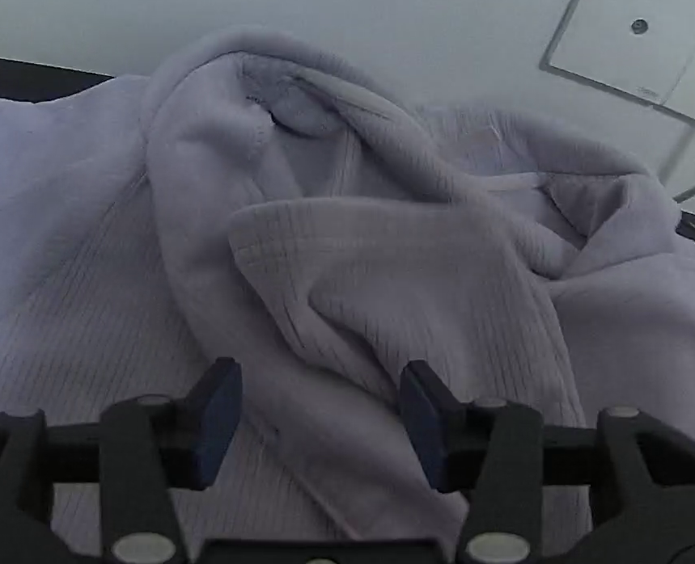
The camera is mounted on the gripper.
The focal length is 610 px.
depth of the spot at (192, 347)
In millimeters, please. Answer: Estimated at 204 millimeters.
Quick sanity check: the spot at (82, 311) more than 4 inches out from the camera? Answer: yes
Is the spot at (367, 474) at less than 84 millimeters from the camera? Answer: no
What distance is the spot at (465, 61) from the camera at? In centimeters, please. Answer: It's roughly 30.5 centimeters from the lens.
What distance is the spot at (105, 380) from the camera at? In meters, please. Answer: 0.186 meters from the camera.
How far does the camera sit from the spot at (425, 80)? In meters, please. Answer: Its depth is about 0.316 meters.
